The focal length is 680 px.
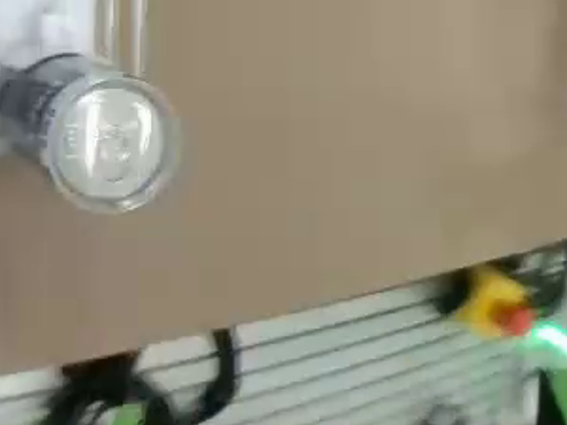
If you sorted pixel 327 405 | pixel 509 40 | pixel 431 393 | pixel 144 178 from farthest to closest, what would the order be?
pixel 431 393 > pixel 327 405 > pixel 509 40 > pixel 144 178

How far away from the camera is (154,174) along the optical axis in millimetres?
273

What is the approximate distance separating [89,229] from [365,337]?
42.5cm

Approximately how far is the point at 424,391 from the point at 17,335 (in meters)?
0.577

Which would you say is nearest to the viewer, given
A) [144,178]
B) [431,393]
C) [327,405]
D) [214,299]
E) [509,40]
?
[144,178]

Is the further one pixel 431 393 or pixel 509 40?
pixel 431 393

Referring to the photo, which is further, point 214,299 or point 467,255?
point 467,255

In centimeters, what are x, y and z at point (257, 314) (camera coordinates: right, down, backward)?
(-1.9, 7.6, -50.3)

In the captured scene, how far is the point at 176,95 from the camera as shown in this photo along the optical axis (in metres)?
0.424

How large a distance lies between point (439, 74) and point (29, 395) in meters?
0.443

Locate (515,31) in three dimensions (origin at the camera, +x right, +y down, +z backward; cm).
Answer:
(20.5, -16.3, -57.0)

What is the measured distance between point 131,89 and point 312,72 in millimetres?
234

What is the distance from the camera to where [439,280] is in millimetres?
800

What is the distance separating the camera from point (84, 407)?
1.850ft

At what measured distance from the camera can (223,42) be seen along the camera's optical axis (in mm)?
431

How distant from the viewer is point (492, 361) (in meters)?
0.897

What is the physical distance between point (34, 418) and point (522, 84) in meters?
0.534

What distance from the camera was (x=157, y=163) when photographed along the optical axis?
0.273 meters

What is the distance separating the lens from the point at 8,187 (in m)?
0.383

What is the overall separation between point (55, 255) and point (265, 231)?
0.151 metres

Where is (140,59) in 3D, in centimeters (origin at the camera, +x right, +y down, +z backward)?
(-8.8, -9.3, -40.4)

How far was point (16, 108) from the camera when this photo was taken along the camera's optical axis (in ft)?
1.017

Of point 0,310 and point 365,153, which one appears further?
point 365,153
